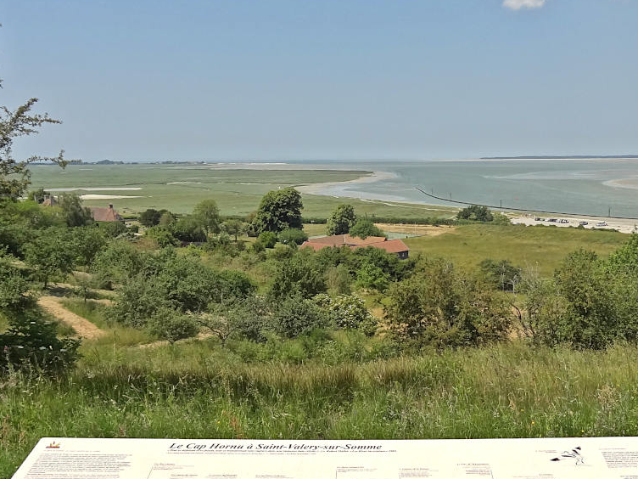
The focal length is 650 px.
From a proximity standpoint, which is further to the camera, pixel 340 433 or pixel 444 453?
pixel 340 433

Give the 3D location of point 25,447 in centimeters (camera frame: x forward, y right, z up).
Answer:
(412, -182, -130)

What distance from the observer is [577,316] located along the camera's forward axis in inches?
1097

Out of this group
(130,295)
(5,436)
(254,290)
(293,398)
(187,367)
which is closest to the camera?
(5,436)

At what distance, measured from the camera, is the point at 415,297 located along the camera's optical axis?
37.1 m

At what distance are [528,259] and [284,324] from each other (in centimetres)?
3242

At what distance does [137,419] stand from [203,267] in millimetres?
61596

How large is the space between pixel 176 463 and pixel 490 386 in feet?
10.4

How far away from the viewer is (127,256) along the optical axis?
6728 centimetres

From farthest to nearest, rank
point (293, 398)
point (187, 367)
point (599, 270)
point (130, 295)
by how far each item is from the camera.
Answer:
1. point (130, 295)
2. point (599, 270)
3. point (187, 367)
4. point (293, 398)

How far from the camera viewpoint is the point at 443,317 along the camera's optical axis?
36.2 meters

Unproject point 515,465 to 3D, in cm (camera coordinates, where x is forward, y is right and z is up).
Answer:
(197, 63, -73)

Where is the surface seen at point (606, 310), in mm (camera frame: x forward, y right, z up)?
(28672, 13329, -3283)

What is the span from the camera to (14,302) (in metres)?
12.2

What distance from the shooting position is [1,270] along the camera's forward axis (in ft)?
33.3

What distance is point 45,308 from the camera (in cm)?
4893

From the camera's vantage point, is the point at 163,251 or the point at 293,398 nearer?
the point at 293,398

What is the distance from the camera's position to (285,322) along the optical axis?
51.0 meters

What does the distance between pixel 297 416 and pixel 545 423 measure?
5.45 feet

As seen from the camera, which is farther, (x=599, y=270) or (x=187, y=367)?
(x=599, y=270)

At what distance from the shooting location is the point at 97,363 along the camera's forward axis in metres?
6.71

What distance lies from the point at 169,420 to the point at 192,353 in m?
36.0

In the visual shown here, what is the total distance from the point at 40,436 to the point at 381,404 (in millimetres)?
2280
